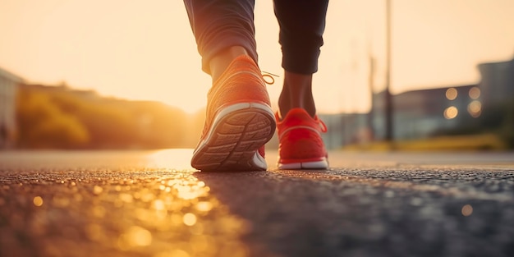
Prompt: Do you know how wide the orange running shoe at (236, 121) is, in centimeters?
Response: ~10.9 centimeters.

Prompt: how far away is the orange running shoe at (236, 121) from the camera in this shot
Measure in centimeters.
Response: ~118.6 centimeters.

